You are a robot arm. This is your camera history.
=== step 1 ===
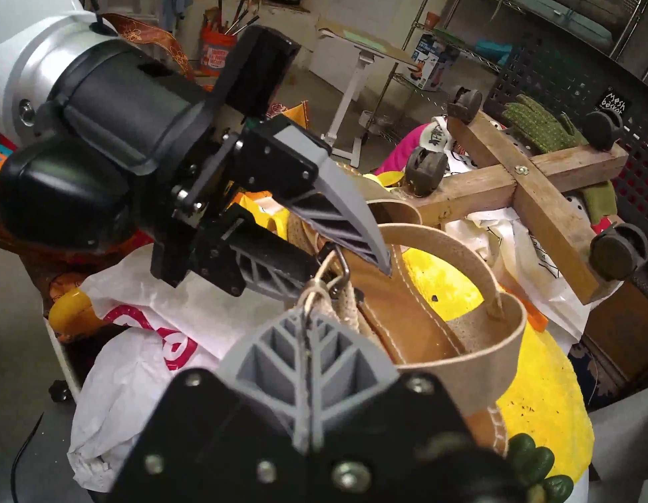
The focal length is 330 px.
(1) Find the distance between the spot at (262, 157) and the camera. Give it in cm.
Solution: around 12.7 centimeters
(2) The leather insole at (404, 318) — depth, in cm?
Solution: around 19.8 centimeters
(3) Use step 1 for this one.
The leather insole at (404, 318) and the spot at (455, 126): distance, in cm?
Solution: around 39.1 centimeters
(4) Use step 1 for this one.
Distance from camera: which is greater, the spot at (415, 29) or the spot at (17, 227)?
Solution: the spot at (415, 29)
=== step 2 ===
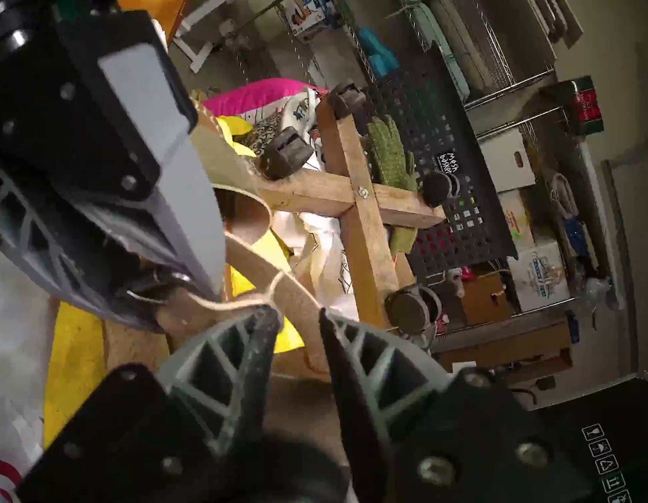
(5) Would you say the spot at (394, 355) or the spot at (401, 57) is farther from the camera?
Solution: the spot at (401, 57)
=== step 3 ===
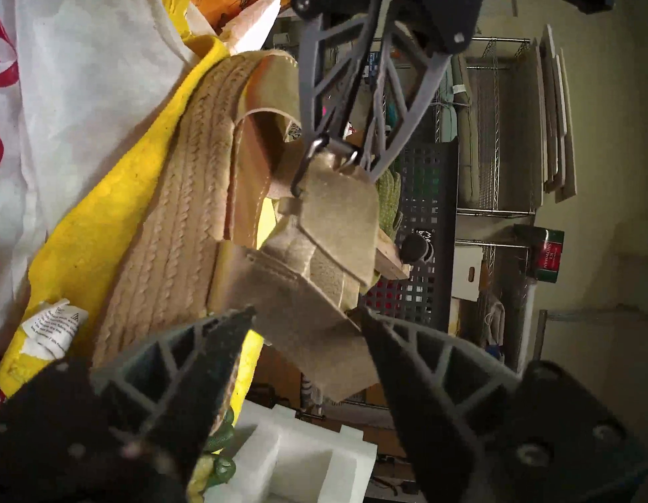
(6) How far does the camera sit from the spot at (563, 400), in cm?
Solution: around 5.8 centimeters
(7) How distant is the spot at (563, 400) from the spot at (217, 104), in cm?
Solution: around 19.4 centimeters
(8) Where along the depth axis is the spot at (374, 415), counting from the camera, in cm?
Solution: around 256.8 centimeters
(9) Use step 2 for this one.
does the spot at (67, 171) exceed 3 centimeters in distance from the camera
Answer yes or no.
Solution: yes
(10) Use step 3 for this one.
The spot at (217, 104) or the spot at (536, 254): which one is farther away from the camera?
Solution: the spot at (536, 254)
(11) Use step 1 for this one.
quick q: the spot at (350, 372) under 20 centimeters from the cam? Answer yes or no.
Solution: yes
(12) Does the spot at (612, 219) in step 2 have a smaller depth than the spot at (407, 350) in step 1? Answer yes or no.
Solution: no
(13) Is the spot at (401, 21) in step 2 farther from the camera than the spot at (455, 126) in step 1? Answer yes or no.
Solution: yes
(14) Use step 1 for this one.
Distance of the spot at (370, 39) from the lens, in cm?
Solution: around 194.0 centimeters
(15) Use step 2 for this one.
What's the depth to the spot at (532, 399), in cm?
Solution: around 255.2 centimeters
